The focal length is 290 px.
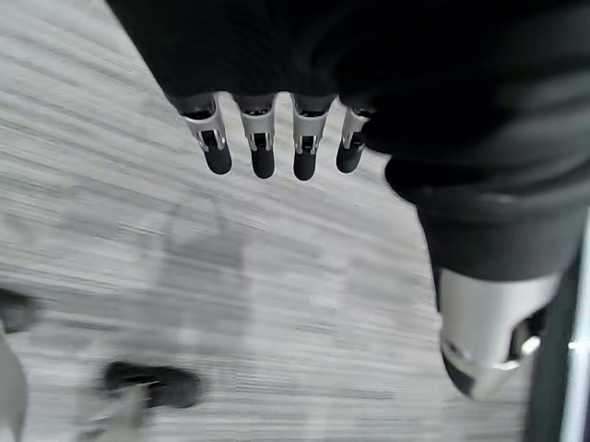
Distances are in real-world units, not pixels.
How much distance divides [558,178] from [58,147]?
2.160 ft

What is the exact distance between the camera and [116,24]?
541 millimetres

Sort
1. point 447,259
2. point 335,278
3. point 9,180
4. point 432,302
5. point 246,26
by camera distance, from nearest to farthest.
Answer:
point 246,26
point 447,259
point 9,180
point 335,278
point 432,302

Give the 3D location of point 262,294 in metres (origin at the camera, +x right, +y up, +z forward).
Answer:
(-0.088, -0.126, 0.646)

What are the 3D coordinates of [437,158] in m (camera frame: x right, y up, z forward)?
(0.029, 0.017, 0.061)

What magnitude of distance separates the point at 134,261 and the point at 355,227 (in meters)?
0.511

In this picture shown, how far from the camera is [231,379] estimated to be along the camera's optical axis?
61.4 cm

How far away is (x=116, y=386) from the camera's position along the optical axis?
20.45 inches

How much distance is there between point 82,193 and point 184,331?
1.020 ft

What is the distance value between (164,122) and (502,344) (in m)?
0.638

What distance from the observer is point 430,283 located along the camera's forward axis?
882 mm

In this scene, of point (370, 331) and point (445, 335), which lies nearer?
point (445, 335)

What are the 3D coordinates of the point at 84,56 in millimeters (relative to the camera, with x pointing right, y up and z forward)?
(-390, 327, 518)

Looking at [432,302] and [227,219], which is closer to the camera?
[227,219]

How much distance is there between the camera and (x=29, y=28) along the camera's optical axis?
19.04 inches

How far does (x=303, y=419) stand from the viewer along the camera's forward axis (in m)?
0.682

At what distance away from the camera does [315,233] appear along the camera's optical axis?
0.711 m

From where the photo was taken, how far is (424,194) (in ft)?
0.236

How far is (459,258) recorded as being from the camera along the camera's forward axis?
0.280 ft

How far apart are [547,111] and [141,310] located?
62.1 cm

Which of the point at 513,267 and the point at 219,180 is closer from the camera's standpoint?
the point at 513,267

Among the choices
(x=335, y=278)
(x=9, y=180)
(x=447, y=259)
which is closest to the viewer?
(x=447, y=259)

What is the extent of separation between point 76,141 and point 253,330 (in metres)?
0.489
